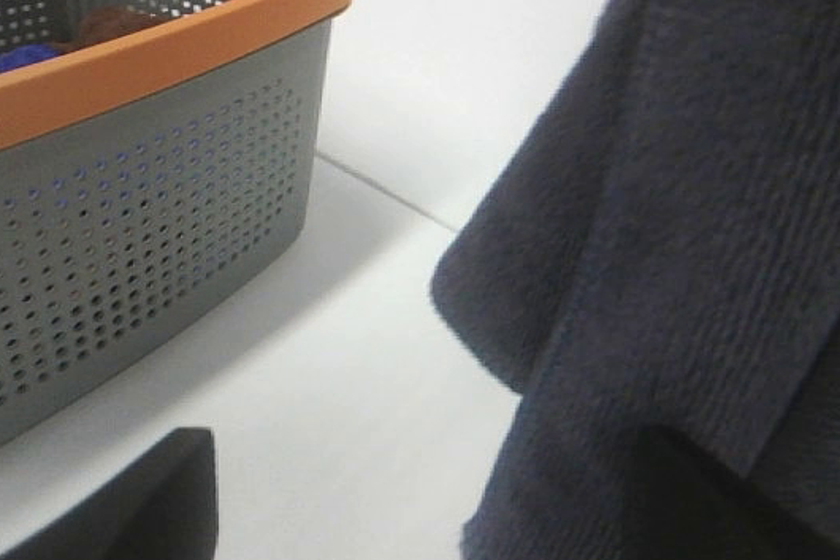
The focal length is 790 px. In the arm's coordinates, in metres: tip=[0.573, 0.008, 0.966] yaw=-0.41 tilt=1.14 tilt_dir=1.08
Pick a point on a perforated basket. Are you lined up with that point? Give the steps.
Perforated basket: pixel (106, 186)
Going straight down, the gripper lands: below the image
Gap right in the image: about -0.110 m
Gap up in the image: about 0.214 m
Image right, in the arm's axes = (cos(yaw), sin(yaw)) = (cos(-0.41), sin(-0.41)) = (0.917, -0.399)
Image up, in the arm's axes = (-sin(yaw), cos(yaw)) = (0.399, 0.917)
Move = gap right * image right + gap up * image up = -0.110 * (0.917, -0.399) + 0.214 * (0.399, 0.917) = (-0.015, 0.240) m
Target = tip + move = (0.573, 0.008) + (-0.015, 0.240) = (0.558, 0.248) m
Length of the move = sqrt((-0.015)^2 + 0.240^2) = 0.240 m
Lined up (within 0.02 m)? 0.240 >= 0.02, so no
